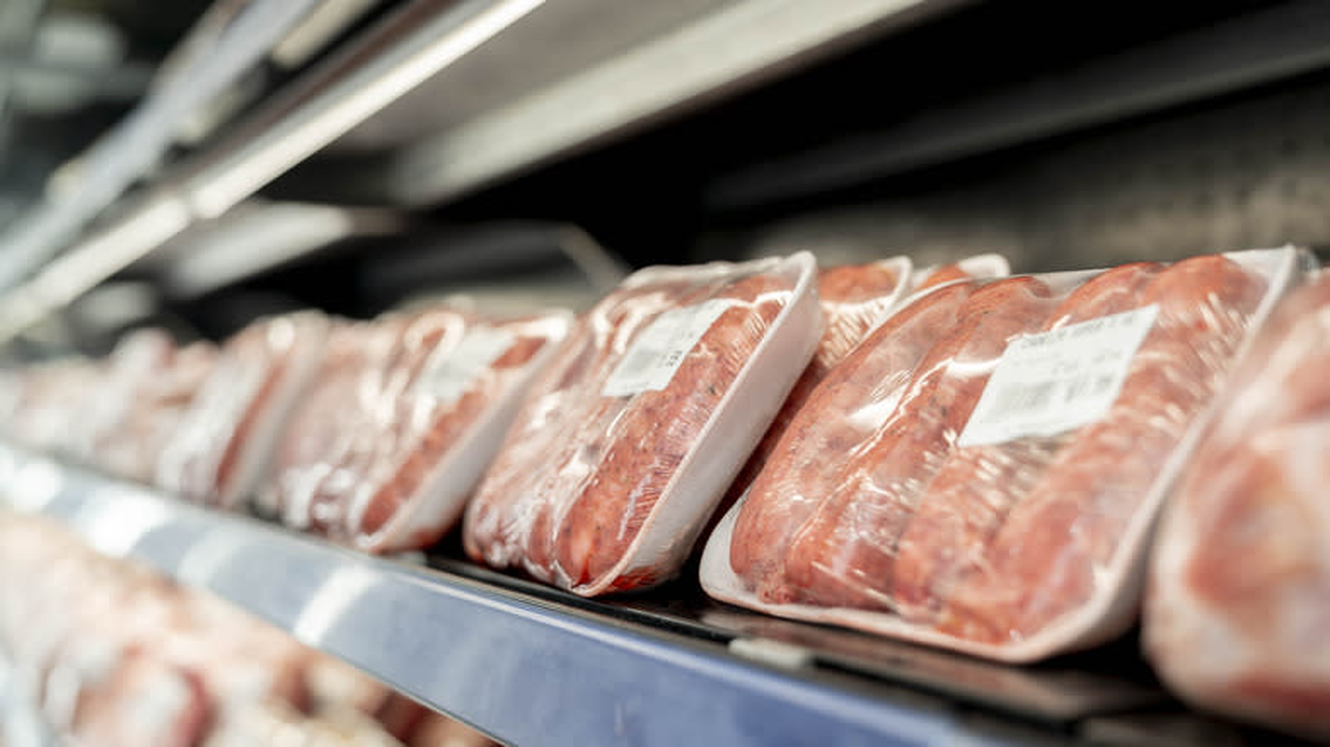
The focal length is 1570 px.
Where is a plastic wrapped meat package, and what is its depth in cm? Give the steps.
Location: (993, 459)
Endpoints: (737, 602), (1295, 275)
Apparent span = sqrt((1295 - 737)^2 + (602 - 275)^2) = 647 px
Physical span: about 21.2 cm
Depth = focal length * physical span / apparent span = 1570 * 21.2 / 647 = 51.4 cm
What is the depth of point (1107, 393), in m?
0.496
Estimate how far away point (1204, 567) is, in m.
0.424
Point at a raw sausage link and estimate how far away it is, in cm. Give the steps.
Location: (1110, 457)
Endpoints: (984, 638), (1240, 266)
Apparent span = sqrt((1240 - 984)^2 + (638 - 266)^2) = 452 px
Physical span: about 13.9 cm
Depth = focal length * physical span / apparent span = 1570 * 13.9 / 452 = 48.3 cm
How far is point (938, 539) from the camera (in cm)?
50.9
